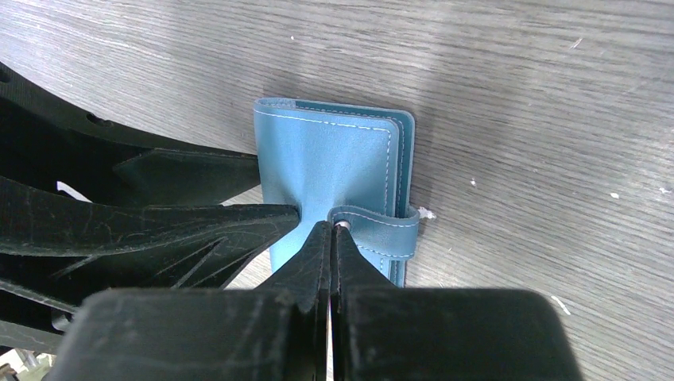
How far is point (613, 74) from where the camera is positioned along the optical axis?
0.333ft

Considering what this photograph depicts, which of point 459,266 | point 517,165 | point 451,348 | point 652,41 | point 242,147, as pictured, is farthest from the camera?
point 242,147

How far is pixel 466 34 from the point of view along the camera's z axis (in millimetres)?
117

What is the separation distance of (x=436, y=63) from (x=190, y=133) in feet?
0.523

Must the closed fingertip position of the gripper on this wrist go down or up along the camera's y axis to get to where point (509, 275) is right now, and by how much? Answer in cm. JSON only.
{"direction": "down", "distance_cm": 1.8}

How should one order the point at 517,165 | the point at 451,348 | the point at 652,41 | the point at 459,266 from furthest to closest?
the point at 459,266 → the point at 517,165 → the point at 652,41 → the point at 451,348

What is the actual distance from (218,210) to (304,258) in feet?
0.187

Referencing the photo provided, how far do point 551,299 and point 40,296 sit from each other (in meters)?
0.178

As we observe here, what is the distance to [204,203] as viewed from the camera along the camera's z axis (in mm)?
178

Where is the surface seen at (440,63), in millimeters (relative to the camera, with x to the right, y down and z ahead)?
(37, -47, 125)

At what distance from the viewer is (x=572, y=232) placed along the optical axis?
12.5 cm

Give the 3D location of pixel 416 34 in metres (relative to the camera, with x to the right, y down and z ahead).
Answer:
(0.028, -0.058, 0.125)

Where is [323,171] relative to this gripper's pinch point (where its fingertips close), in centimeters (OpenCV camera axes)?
(-0.4, -2.6, 0.2)

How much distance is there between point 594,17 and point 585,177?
5.0 cm

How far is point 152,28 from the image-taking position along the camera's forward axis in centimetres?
19.5

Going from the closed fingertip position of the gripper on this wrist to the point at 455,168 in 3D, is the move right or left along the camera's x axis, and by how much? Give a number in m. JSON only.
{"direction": "right", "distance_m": 0.050}

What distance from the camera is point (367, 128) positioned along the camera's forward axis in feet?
0.435

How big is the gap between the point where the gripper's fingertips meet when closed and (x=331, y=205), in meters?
0.013

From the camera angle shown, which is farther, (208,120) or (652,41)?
(208,120)

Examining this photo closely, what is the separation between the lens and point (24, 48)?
285 mm

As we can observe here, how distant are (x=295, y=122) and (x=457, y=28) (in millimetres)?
72

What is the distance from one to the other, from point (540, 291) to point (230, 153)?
153 millimetres

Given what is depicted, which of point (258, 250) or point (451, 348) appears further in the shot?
point (258, 250)

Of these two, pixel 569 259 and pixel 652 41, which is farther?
pixel 569 259

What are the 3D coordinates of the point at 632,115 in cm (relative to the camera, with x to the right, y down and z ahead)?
(8.9, -2.3, 10.3)

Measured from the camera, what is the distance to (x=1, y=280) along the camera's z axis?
3.50 inches

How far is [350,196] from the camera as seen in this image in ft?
0.491
